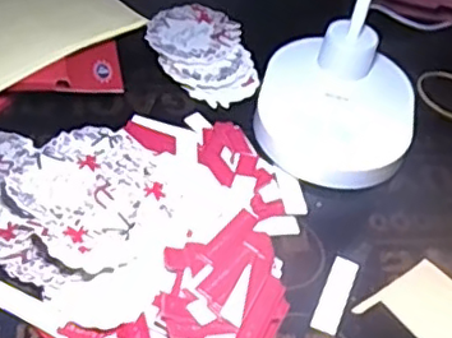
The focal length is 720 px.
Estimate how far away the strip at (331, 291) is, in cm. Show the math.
Opposite edges: (347, 259), (321, 332)
Real size ~ 5.1 cm
Size in the image = sqrt((347 - 321)**2 + (332 - 259)**2) = 77 px
Distance = focal length * real size / size in the image = 720 * 5.1 / 77 = 47.7 cm
